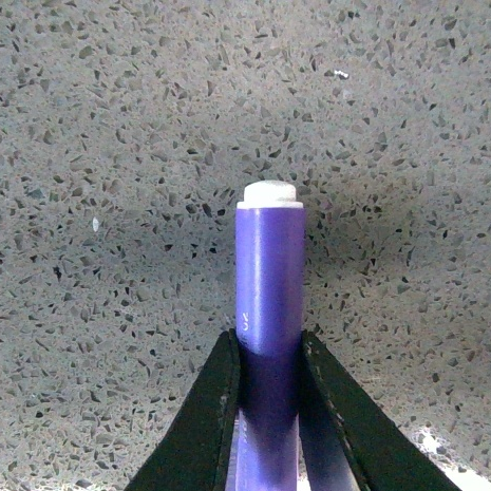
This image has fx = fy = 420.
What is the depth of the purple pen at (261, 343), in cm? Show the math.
Physical size ≈ 1.2 cm
Opposite edges: (240, 343), (298, 343)
Size in pixels = 298 - 240 = 58 px
Depth = focal length · physical size / size in pixels = 420 · 1.2 / 58 = 8.7 cm
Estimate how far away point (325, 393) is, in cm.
7.6
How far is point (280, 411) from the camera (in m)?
0.09
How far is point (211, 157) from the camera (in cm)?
10.4
